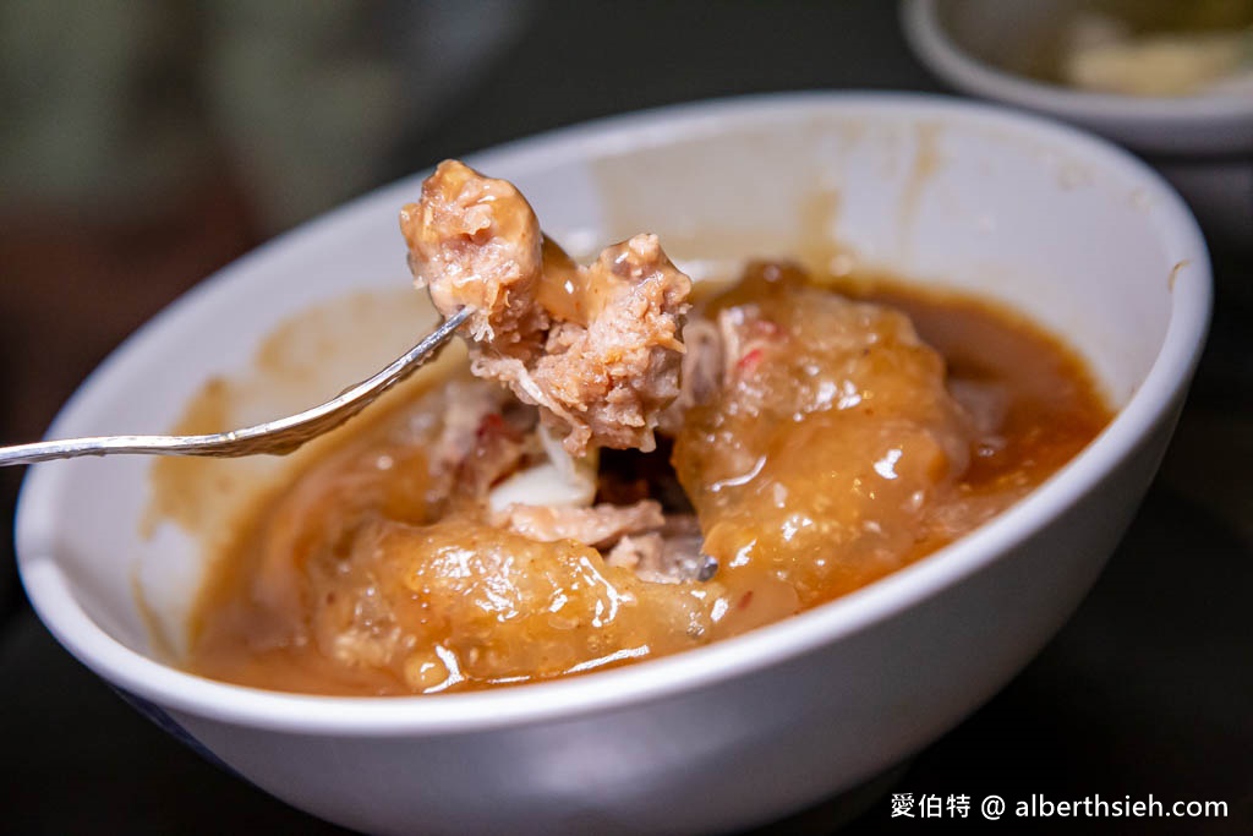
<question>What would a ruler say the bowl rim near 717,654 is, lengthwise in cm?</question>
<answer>11.5</answer>
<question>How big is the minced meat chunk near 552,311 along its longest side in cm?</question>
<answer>3.5</answer>
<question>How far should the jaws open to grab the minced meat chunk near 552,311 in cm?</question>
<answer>2.2</answer>
